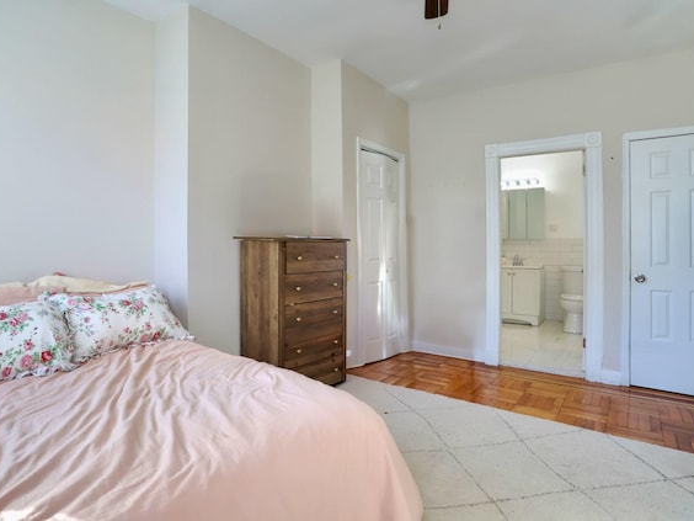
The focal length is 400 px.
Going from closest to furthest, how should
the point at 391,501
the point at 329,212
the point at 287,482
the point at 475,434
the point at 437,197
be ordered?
the point at 287,482
the point at 391,501
the point at 475,434
the point at 329,212
the point at 437,197

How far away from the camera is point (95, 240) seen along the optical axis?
2.47 meters

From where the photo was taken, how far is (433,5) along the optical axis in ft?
7.11

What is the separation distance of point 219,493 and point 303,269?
1953 mm

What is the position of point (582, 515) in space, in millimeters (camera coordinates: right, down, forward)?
(978, 1058, 1687)

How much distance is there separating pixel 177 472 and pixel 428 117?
13.6ft

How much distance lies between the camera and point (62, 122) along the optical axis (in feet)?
7.59

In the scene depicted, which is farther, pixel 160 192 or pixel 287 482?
pixel 160 192

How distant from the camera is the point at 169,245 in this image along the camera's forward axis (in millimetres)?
2670

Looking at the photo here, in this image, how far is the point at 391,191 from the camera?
4134 mm

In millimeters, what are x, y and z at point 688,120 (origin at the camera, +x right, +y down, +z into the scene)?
(2611, -1074, 3128)

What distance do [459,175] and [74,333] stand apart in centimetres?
352

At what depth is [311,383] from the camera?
1.47 meters

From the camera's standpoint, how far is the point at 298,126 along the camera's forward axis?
3447 mm

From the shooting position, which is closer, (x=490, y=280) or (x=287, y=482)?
(x=287, y=482)

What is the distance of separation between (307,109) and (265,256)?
5.23 ft

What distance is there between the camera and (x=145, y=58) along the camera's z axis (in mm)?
2717

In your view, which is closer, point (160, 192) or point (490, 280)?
point (160, 192)

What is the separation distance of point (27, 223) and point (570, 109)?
163 inches

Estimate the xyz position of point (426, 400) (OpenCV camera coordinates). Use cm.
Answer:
(57, 101, 290)

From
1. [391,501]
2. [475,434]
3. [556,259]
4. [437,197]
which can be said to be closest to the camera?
[391,501]

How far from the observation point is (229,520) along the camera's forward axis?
2.81 ft

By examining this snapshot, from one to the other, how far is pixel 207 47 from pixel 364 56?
1.30 meters
